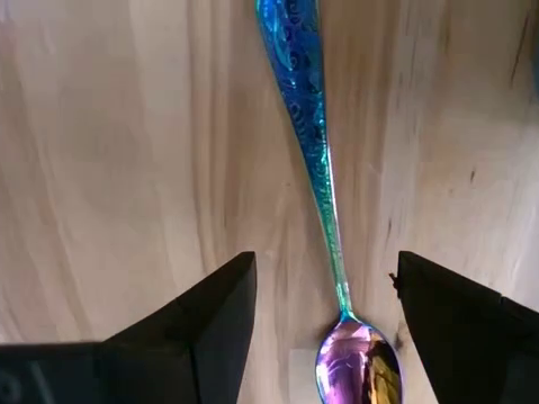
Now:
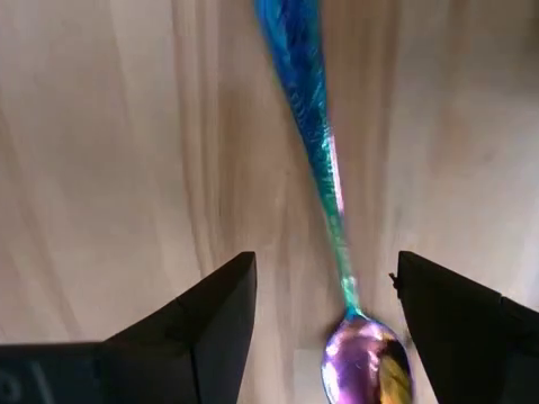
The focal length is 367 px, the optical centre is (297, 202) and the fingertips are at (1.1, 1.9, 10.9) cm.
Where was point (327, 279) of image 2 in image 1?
[322, 283]
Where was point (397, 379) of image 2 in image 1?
[387, 380]
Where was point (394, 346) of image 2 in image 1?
[384, 347]
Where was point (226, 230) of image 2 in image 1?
[229, 231]
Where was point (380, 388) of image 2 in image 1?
[371, 388]
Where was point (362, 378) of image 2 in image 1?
[354, 379]
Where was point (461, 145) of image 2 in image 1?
[450, 161]
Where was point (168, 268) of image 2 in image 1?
[173, 267]
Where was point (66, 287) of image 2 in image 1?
[79, 284]
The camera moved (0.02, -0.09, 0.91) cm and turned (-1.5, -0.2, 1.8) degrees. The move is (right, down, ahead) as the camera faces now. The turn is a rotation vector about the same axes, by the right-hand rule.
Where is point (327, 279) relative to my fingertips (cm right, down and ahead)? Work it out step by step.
In image 1: (322, 283)
Lens distortion: small
Corrected for the turn = (322, 283) rotated by (1.5, 0.2, -1.8) degrees = (326, 272)
Shift in y = 272 - 279 = -7 px, too small to triangulate
Depth by eye ≈ 13.0 cm
Right of the camera = (x - centre x) × depth / focal length = (327 - 297) × 13.0 / 367 = 1.1 cm
Down from the camera = (y - centre y) × depth / focal length = (279 - 202) × 13.0 / 367 = 2.7 cm
From the fingertips = (right, down, depth) - fingertips = (1.1, 2.7, 13.0) - (1.1, 1.9, 10.9) = (0.0, 0.8, 2.1) cm
Would closing now pinch that exact spot? no
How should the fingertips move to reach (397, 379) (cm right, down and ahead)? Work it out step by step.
In image 1: (387, 380)
Lens distortion: small, but the parallax is too slight for a reliable depth
Depth by eye ≈ 13.6 cm
Right of the camera ≈ 3.8 cm
Down from the camera ≈ 6.7 cm
From the fingertips = (right, down, depth) - fingertips = (3.8, 6.7, 13.6) - (1.1, 1.9, 10.9) = (2.7, 4.8, 2.7) cm
Would closing now pinch that exact spot? no
